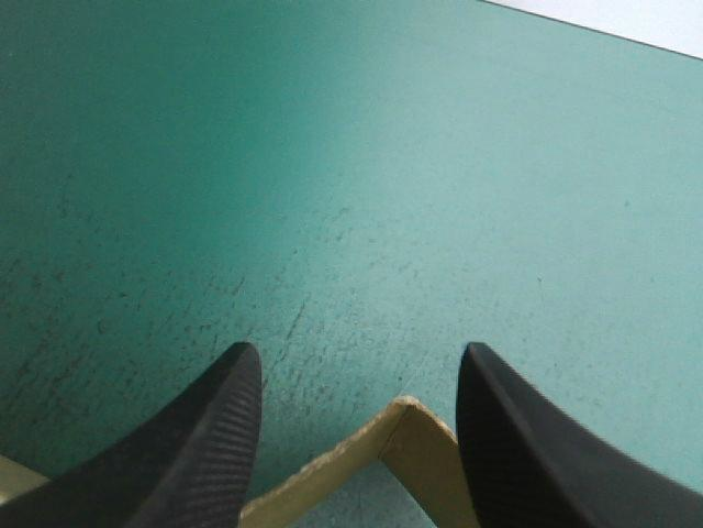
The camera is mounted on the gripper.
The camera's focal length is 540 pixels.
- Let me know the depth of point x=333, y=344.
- 36.6 centimeters
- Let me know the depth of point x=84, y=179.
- 40.4 centimeters
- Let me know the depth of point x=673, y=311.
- 36.8 centimeters
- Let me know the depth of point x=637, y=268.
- 37.7 centimeters
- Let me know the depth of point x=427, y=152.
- 40.6 centimeters
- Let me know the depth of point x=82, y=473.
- 7.1 centimeters
